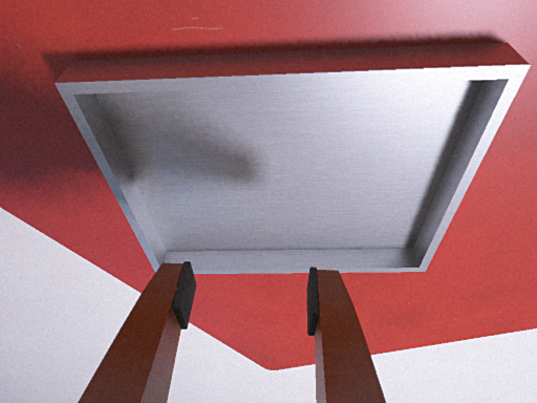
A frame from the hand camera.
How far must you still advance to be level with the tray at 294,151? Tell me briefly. 5 cm forward.
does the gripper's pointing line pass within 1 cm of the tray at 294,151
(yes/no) no
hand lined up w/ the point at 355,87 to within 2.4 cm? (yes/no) no
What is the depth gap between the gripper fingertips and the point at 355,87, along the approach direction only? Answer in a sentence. I'd say 5 cm.
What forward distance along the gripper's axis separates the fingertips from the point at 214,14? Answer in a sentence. It's 5 cm.
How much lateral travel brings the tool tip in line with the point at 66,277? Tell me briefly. About 13 cm left, I think.
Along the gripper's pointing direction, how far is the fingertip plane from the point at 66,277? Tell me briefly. About 5 cm along the axis.
